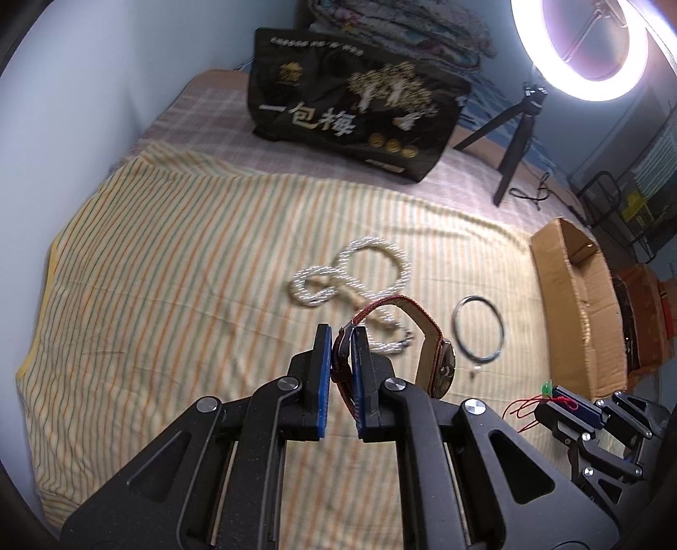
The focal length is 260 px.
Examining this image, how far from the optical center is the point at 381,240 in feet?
0.802

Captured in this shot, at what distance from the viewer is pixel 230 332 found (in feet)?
0.592

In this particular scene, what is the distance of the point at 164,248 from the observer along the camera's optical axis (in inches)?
7.64

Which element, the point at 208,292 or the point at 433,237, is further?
the point at 433,237

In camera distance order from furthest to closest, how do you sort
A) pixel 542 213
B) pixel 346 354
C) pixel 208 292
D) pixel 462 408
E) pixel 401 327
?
1. pixel 542 213
2. pixel 401 327
3. pixel 208 292
4. pixel 346 354
5. pixel 462 408

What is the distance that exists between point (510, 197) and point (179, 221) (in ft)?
1.551

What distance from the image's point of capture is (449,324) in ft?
0.742

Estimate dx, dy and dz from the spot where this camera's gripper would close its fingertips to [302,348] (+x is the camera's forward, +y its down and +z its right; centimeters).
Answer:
(5.8, 2.6, -2.8)

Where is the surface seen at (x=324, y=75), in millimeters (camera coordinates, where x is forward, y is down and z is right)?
(219, -201, -16)

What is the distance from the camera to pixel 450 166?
13.91 inches

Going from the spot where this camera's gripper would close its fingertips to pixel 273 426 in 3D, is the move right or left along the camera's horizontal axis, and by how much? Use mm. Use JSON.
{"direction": "left", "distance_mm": 17}

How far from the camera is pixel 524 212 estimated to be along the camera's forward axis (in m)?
0.356

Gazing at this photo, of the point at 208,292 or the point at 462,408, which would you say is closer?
the point at 462,408

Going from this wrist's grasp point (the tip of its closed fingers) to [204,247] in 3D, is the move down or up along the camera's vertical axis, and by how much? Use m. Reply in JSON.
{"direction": "up", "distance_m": 0.052}

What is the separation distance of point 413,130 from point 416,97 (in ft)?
0.129

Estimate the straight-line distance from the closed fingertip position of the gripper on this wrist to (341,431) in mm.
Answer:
94

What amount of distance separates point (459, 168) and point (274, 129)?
279 millimetres

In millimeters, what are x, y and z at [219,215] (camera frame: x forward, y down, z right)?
(222, -48, -111)

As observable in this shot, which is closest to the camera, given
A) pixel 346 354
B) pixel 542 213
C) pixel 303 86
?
pixel 346 354

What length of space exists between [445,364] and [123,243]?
0.895 ft

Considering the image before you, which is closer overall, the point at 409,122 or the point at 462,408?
the point at 462,408

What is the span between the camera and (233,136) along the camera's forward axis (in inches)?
11.20

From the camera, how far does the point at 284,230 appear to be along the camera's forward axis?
232 mm

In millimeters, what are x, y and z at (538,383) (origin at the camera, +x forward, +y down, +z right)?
(212, 133, 228)

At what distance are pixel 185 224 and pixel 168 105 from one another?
0.275 m

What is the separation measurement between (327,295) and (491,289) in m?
0.185

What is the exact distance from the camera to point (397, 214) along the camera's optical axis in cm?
27.2
